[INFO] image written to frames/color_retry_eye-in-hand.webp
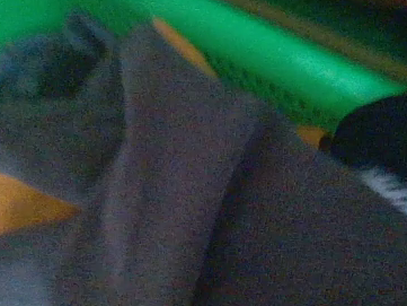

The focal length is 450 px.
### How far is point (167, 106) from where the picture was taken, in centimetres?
approximately 14.7 cm

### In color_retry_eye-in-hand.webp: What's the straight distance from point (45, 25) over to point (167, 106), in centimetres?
approximately 17.2 cm

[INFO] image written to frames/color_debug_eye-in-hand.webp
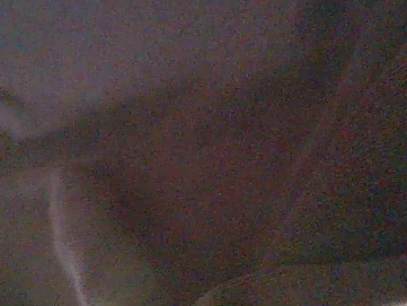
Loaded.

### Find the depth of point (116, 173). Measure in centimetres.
approximately 17.7 cm

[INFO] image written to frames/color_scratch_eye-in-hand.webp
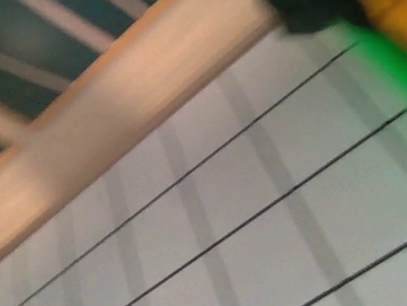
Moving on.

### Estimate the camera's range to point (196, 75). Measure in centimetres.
approximately 56.0 cm

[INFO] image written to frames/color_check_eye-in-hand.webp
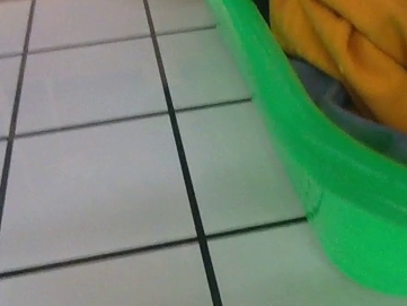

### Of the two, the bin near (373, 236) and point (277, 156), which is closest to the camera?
the bin near (373, 236)

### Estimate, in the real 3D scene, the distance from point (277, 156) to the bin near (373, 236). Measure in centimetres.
approximately 10.1 cm

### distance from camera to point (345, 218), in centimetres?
approximately 15.8 cm

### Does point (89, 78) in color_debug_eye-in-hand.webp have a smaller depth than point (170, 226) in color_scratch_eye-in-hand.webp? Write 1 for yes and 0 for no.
1

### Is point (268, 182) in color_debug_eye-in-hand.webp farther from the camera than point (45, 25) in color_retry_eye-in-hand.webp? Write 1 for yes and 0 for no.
0

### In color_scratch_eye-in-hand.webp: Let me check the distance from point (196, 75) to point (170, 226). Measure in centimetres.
approximately 19.3 cm

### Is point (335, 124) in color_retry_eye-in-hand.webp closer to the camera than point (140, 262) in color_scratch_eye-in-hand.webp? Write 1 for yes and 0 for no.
1

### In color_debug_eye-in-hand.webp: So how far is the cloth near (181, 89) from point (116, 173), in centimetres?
approximately 4.4 cm

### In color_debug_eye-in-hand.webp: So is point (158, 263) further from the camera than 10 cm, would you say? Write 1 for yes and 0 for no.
1

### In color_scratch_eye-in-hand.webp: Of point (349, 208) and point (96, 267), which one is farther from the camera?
point (96, 267)

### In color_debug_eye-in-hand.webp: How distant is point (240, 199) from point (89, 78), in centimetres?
approximately 7.3 cm

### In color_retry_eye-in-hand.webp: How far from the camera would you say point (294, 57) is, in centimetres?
approximately 17.4 cm

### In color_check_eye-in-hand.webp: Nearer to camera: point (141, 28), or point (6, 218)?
point (6, 218)

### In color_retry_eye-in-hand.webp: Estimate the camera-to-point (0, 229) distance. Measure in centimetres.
approximately 17.1 cm

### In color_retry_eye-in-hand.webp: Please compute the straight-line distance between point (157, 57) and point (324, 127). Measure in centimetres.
approximately 7.2 cm

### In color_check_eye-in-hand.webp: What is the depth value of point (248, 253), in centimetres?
approximately 20.4 cm

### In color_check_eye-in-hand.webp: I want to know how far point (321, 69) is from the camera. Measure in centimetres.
approximately 18.6 cm

